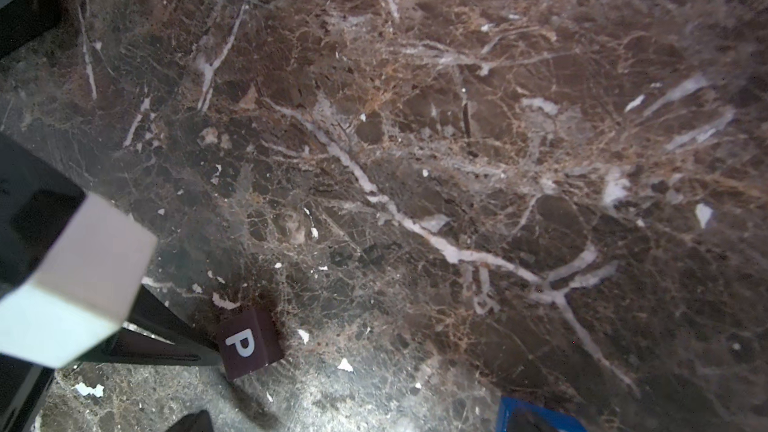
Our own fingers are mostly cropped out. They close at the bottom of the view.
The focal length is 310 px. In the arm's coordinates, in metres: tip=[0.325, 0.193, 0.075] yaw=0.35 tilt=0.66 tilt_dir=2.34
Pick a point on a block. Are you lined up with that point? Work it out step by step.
Block: at (251, 349)
Going straight down, the gripper lands at: (393, 379)
Offset right in the image: about -0.080 m
Offset up in the image: about 0.011 m
Image right, in the arm's axes = (cos(yaw), sin(yaw)) = (cos(0.35), sin(0.35)) = (0.939, 0.343)
Image up, in the arm's axes = (-sin(yaw), cos(yaw)) = (-0.343, 0.939)
Move = offset right * image right + offset up * image up = -0.080 * (0.939, 0.343) + 0.011 * (-0.343, 0.939) = (-0.079, -0.017) m
Target = tip + move = (0.325, 0.193) + (-0.079, -0.017) = (0.246, 0.176) m
Length of the move = sqrt((-0.079)^2 + (-0.017)^2) = 0.081 m
Lined up (within 0.02 m)? 0.081 >= 0.02, so no
